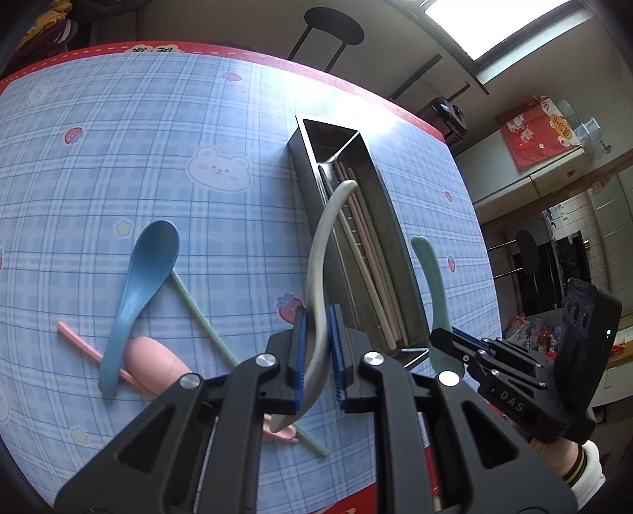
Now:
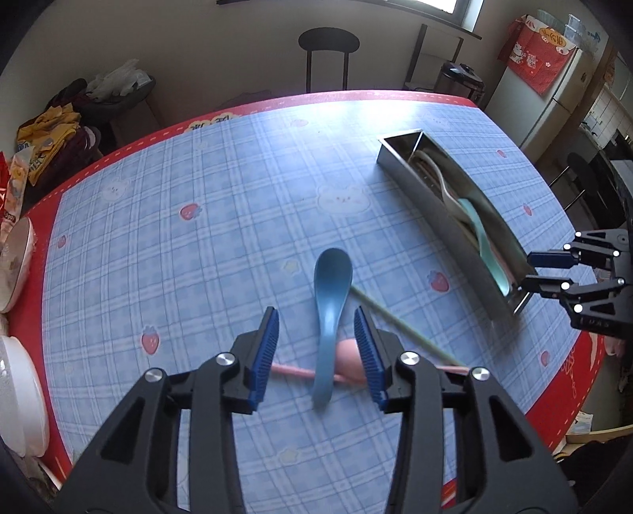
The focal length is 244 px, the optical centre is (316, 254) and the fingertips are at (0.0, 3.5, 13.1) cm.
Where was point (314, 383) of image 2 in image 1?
[100, 371]
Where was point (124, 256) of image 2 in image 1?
[9, 166]
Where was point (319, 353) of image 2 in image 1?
[110, 340]
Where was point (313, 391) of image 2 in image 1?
[99, 379]
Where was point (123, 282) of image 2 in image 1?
out of view
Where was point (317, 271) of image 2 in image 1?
[139, 242]
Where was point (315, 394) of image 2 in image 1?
[100, 383]
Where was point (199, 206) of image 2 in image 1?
[82, 132]
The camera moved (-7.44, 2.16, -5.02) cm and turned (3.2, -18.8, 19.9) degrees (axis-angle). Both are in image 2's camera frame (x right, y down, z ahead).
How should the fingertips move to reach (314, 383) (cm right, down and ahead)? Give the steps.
Same point in image 1: (100, 371)
Lens distortion: too large to triangulate
Depth ≈ 18.7 cm
Right of the camera ≈ -0.1 cm
Down from the camera ≈ 11.0 cm
From the fingertips = (right, down, depth) - fingertips = (-0.1, 11.0, 18.7) - (0.0, 3.5, 13.1) = (-0.1, 7.5, 5.6) cm
Between the fingers? no
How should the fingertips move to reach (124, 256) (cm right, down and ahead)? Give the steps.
Same point in image 1: (9, 166)
Lens distortion: too large to triangulate
Depth ≈ 23.6 cm
Right of the camera ≈ -24.0 cm
Down from the camera ≈ 0.3 cm
From the fingertips = (right, down, depth) - fingertips = (-24.0, 0.3, 23.6) - (0.0, 3.5, 13.1) = (-24.0, -3.2, 10.5) cm
Between the fingers? no
